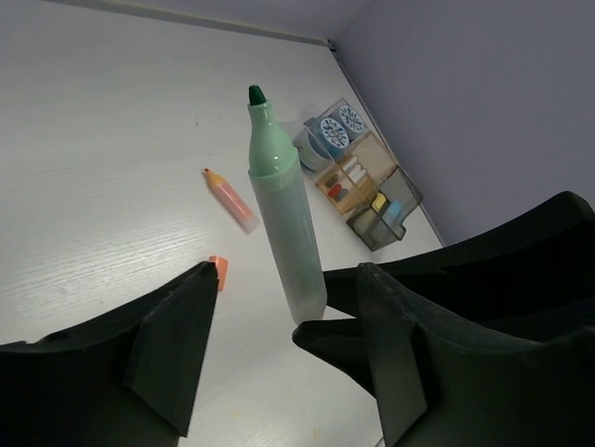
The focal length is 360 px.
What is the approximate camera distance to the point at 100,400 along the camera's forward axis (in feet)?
0.22

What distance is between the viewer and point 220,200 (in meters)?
0.49

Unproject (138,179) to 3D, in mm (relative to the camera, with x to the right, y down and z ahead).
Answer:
(-191, -58, 428)

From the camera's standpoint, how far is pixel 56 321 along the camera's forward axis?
0.32 meters

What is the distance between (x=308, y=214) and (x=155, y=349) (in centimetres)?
6.6

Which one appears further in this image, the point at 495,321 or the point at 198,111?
the point at 198,111

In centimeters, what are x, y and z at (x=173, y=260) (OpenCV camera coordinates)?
(-14.4, 3.6, 41.3)

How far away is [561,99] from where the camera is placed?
64.3 centimetres

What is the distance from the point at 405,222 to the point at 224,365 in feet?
1.60

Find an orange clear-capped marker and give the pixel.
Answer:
(231, 198)

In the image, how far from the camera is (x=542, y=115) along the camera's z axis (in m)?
0.67

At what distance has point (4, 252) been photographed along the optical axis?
320 mm

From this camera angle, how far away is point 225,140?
537 millimetres

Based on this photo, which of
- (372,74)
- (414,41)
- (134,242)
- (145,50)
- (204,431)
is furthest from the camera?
(372,74)

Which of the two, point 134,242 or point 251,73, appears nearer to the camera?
point 134,242

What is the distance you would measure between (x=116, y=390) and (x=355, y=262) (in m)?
0.55

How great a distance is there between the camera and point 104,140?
16.62 inches

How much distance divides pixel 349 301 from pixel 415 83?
2.512 ft
